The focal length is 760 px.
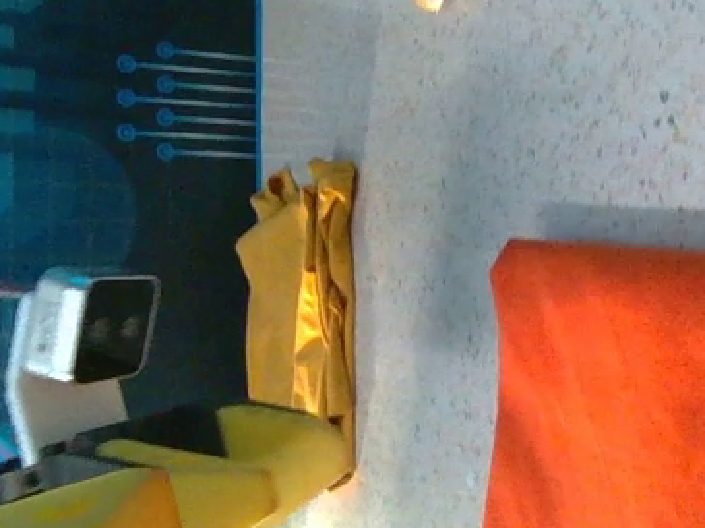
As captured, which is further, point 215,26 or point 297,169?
point 215,26

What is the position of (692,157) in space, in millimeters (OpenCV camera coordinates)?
(108, -34, 228)

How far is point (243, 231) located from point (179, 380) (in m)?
0.174

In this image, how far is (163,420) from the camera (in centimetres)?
33.5

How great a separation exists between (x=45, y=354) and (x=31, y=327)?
1.2 centimetres

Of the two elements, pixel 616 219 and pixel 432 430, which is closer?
pixel 616 219

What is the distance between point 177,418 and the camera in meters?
0.339

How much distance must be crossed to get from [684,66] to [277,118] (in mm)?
547

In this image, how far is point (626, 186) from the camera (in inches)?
10.18

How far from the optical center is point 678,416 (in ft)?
0.668

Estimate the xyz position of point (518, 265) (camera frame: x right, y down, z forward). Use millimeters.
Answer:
(63, 1, 283)

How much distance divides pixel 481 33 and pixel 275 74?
415 millimetres

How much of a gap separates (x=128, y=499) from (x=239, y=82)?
0.820m

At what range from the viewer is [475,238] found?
368 mm

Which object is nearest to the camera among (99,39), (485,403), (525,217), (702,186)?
(702,186)

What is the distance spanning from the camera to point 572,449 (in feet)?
0.828

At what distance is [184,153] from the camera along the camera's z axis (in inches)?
33.47

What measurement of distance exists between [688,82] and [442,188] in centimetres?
18.2

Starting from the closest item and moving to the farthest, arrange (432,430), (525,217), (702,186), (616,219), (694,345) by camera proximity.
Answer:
1. (694,345)
2. (702,186)
3. (616,219)
4. (525,217)
5. (432,430)

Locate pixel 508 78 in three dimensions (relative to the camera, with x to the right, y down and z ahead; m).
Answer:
(0.071, -0.084, 0.335)

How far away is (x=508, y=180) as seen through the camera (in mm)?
336

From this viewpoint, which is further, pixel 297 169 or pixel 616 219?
pixel 297 169

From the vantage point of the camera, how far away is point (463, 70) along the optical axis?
0.376m
